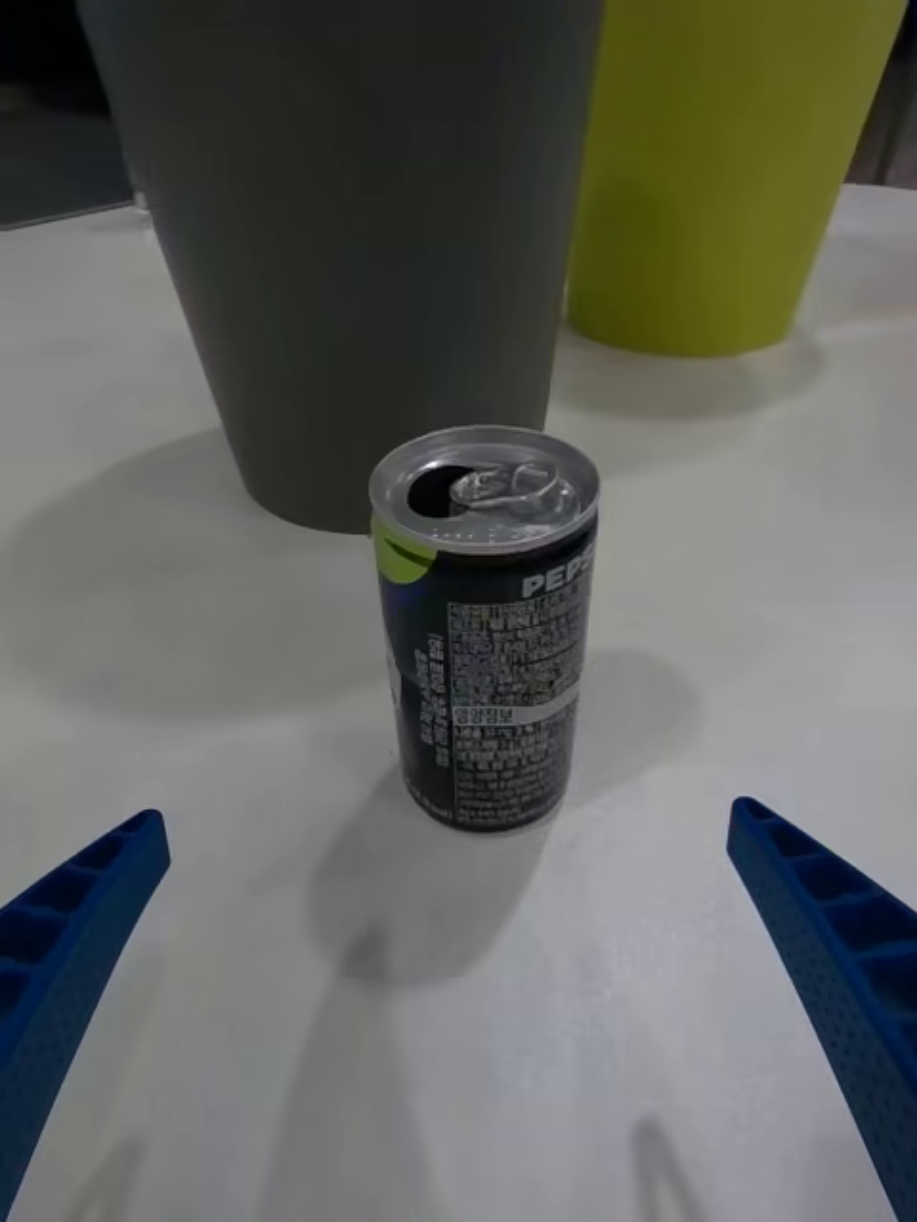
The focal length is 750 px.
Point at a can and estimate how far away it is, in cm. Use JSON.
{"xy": [486, 631], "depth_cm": 16.8}
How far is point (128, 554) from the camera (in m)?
0.335
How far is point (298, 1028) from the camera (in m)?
0.181
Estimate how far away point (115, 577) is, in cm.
32.2
